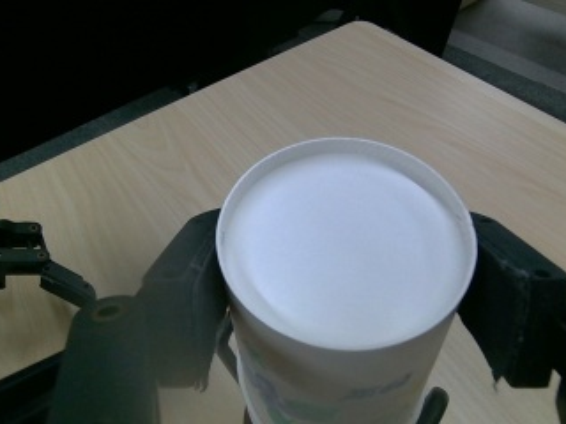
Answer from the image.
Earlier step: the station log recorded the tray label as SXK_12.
- Can you tell me whether the top cup near (344,241) or the spot at (289,115) is closer to the camera?
= top cup near (344,241)
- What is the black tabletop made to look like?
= The tabletop is light wood, not black.
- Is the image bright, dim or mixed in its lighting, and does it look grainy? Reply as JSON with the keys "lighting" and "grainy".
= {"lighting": "mixed", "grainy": true}
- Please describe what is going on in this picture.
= A dark gripper has its jaws on either side of a pale, round, cup-like object, seen from above with its flat end facing the camera. Below it is a table with a wood-grain surface, and part of another dark mechanical piece shows at the left edge. The area beyond the table is mostly dark.
- How far back from the lens is the spot at (296,391) in centimetres? Digits only.
= 8.0
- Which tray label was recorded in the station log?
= SXK_12
